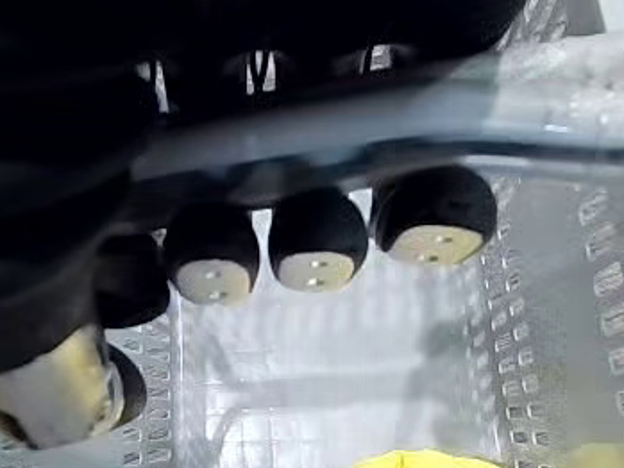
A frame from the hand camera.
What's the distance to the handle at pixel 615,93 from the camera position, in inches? The camera is 3.1 in from the handle at pixel 615,93.
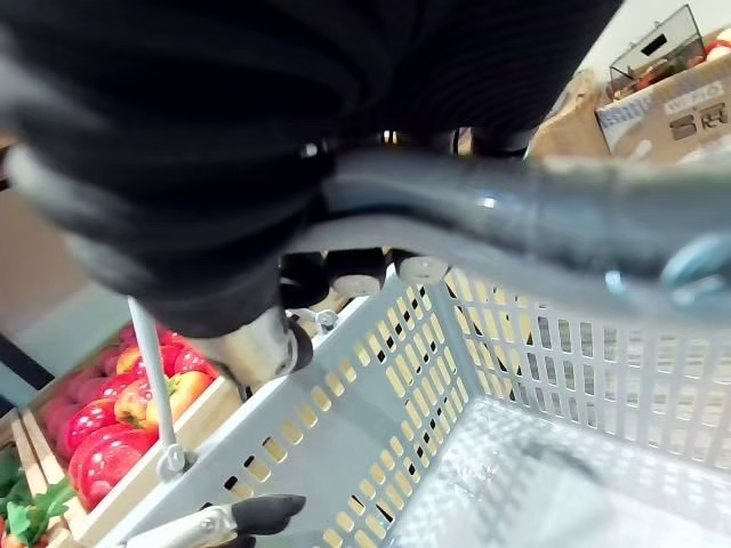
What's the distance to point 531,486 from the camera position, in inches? The camera is 10.6 in from point 531,486.
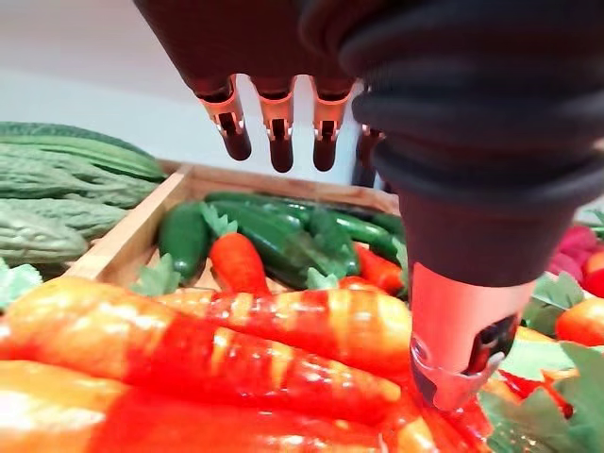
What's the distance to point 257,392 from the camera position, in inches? The camera is 4.0 in from point 257,392.
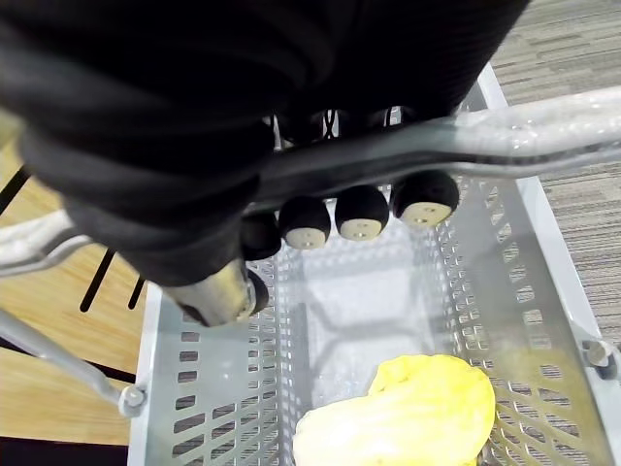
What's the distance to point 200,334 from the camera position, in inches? The camera is 8.9 in from point 200,334.
